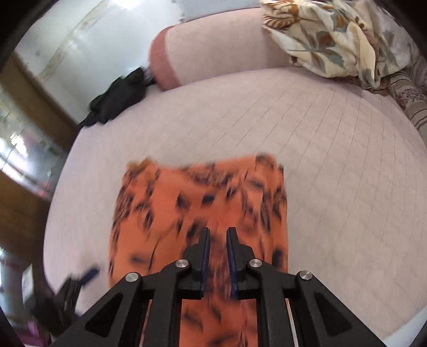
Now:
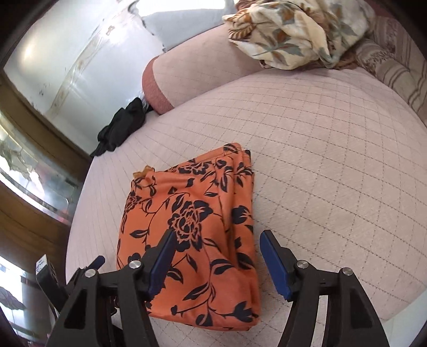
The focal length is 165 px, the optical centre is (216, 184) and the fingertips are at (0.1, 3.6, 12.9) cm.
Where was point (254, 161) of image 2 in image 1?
[285, 182]
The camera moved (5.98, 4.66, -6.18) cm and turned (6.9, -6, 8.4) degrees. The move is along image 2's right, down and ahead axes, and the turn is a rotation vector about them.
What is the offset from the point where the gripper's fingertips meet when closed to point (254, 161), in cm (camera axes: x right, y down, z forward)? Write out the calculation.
In image 1: (285, 182)
Lens distortion: small
With the camera's turn undone = (285, 182) rotated by (-6.9, 6, -8.4) degrees = (307, 190)
Shift in x = 307 − 254 = 53 px
Pixels from centre = 307 − 216 = 91 px
Depth = (focal length × move right − pixels from centre × move ahead) / shift = (165 × 5.98 − 91 × (-6.18)) / 53 = (986.7 − (-562.38)) / 53 = 1549.08 / 53 = 29.2 cm
Right of the camera ≈ 6.9 cm
Down from the camera ≈ -4.3 cm
From the fingertips = (right, down, depth) − fingertips = (6.9, -4.3, 29.2) − (0.1, 3.6, 12.9) = (6.8, -7.9, 16.3) cm
Between the fingers? no
